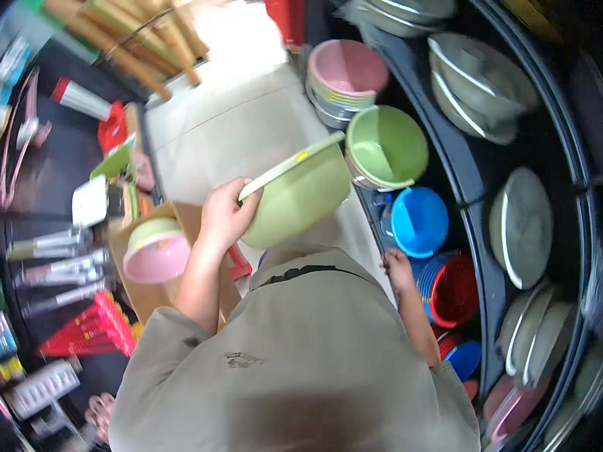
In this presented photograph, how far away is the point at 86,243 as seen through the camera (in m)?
0.752

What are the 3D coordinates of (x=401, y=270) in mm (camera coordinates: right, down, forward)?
(262, 115, 561)

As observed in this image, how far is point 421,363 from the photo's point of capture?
9.32 inches

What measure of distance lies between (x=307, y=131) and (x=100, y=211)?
4.337 feet

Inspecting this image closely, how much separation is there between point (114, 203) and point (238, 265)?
35.00 inches

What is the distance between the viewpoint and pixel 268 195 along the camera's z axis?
38.5 cm

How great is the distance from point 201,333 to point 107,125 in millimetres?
2001

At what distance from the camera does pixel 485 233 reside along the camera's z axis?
522 mm

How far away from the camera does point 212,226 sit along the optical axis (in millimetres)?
326

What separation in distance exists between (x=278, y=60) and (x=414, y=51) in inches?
52.64

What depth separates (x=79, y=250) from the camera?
0.732m

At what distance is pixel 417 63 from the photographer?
49.2 centimetres

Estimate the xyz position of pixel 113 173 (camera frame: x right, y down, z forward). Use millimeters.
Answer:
(-1372, -397, 1269)

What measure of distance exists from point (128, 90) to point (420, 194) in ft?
8.386

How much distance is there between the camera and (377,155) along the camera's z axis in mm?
1247

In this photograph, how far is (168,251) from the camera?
0.910 meters

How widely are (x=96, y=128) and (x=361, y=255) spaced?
2405 millimetres

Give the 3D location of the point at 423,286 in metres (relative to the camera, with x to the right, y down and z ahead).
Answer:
(0.577, 0.279, 0.964)
